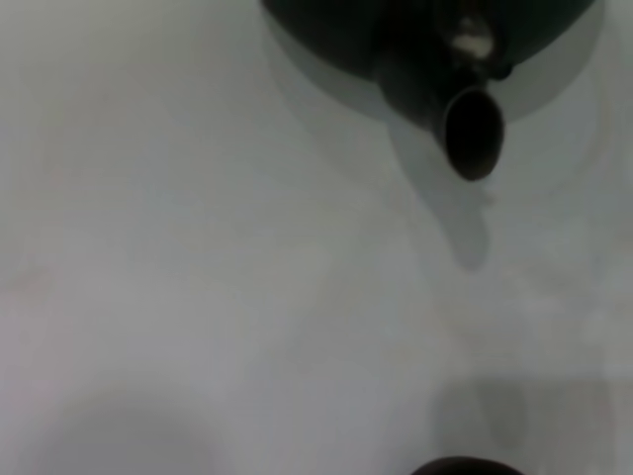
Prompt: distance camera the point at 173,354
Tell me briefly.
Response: Roughly 20.4 cm from the viewpoint.

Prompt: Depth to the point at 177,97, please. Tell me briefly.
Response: The camera is 22.4 cm from the point at 177,97.

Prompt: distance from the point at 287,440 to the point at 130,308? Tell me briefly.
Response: Approximately 7.0 cm.

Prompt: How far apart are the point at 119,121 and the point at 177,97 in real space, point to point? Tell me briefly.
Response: Around 2.3 cm.

